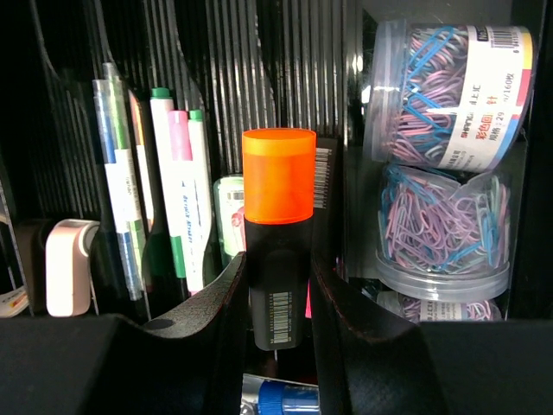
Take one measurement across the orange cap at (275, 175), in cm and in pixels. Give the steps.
Physical span ≈ 2.5 cm
Endpoints: (244, 175), (314, 175)
Span in pixels = 314 - 244 = 70 px
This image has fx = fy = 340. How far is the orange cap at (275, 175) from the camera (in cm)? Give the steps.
Depth = focal length × physical span / span in pixels = 340 × 2.5 / 70 = 12.1 cm
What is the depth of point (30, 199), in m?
0.245
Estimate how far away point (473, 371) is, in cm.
3.1
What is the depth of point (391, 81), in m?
0.127
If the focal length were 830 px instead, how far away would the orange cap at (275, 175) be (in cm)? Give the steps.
Depth = focal length × physical span / span in pixels = 830 × 2.5 / 70 = 29.6 cm
